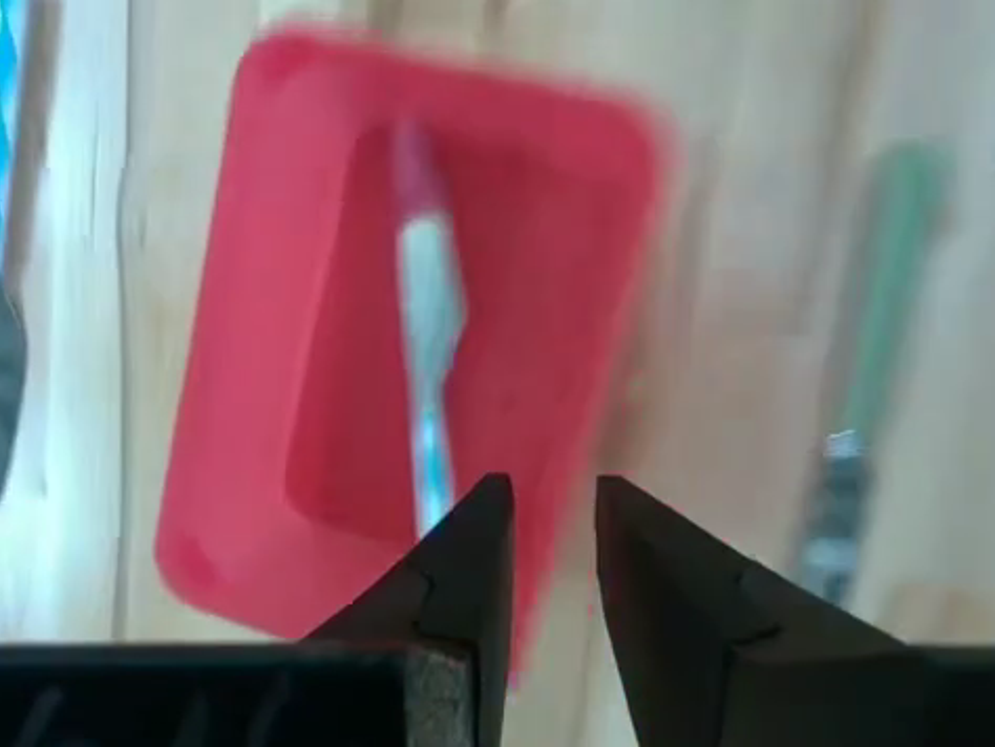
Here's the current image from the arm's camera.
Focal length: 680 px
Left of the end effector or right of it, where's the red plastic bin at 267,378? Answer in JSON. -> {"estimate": "left"}
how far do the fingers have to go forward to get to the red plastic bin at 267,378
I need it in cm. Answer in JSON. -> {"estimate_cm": 15.7}
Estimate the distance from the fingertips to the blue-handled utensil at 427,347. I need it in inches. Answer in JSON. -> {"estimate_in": 5.5}
